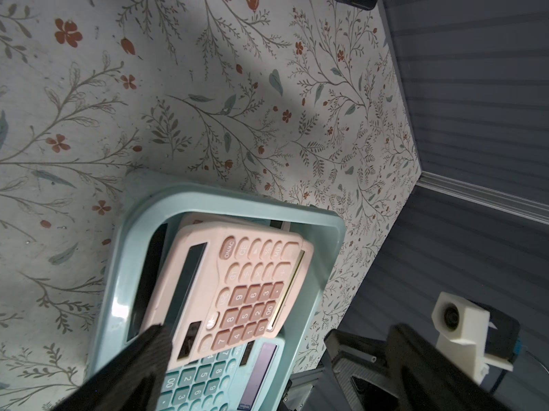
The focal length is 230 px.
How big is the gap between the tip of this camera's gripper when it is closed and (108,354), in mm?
102

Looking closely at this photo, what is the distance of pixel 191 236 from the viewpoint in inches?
6.27

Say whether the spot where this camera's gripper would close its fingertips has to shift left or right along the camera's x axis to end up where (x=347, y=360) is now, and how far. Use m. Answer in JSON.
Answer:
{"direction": "right", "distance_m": 0.058}

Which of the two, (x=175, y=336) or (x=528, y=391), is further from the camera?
(x=528, y=391)

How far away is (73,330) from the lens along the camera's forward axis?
0.250m

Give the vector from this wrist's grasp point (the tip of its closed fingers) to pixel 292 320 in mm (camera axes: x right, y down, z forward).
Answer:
(22, 83, 191)

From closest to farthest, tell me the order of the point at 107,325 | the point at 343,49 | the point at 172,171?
the point at 107,325
the point at 172,171
the point at 343,49

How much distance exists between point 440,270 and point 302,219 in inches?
28.97

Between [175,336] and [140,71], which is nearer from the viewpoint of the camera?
[175,336]

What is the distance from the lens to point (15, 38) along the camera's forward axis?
16.1cm

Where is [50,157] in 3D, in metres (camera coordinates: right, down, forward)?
(-0.186, -0.038, 0.193)

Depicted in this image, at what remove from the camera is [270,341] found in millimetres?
279

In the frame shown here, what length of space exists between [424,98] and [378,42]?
0.219 metres

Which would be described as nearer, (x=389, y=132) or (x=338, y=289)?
(x=389, y=132)

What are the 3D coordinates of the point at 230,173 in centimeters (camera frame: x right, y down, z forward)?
(-5.8, -4.0, 30.7)

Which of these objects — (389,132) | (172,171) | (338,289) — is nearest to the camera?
(172,171)

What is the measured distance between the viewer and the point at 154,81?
0.220m

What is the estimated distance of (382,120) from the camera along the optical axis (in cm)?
50.0

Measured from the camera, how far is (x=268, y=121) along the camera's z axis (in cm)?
31.6

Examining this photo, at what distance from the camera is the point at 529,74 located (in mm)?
376

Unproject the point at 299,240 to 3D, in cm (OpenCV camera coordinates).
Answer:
(2.6, 3.5, 24.1)

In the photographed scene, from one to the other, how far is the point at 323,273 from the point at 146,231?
20.0cm

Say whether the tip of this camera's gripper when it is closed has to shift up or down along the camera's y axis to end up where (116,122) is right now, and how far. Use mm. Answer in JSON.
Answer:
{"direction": "up", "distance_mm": 122}

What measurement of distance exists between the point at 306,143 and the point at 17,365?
0.417 metres

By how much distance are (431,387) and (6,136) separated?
288mm

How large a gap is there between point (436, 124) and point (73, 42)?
2.310 ft

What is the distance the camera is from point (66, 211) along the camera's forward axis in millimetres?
211
